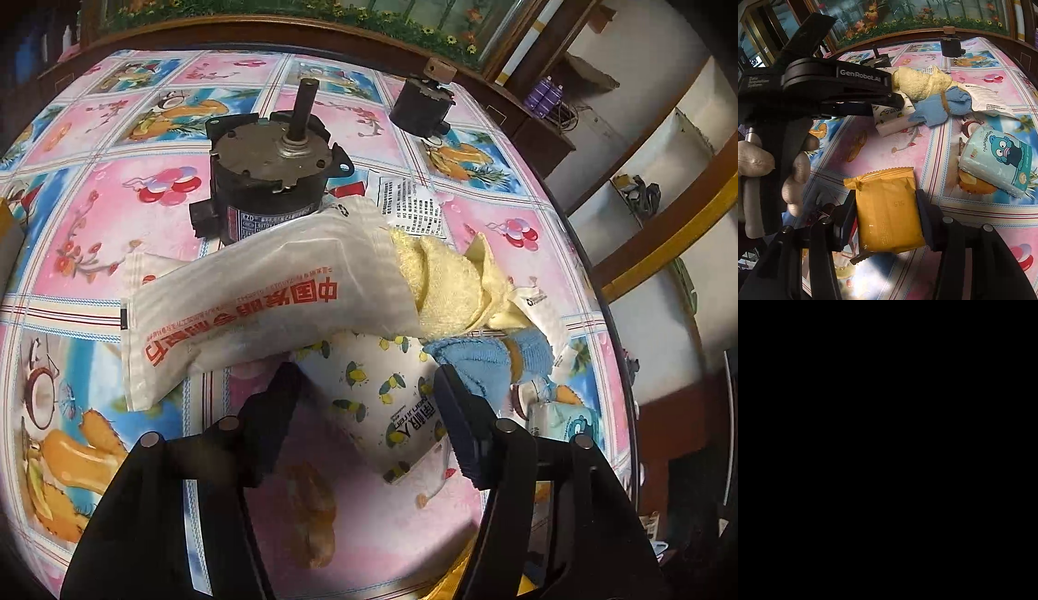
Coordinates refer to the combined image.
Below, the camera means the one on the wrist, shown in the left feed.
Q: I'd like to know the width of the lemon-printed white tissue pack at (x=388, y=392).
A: 5.0 centimetres
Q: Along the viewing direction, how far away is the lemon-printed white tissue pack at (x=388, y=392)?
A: 11.1 centimetres
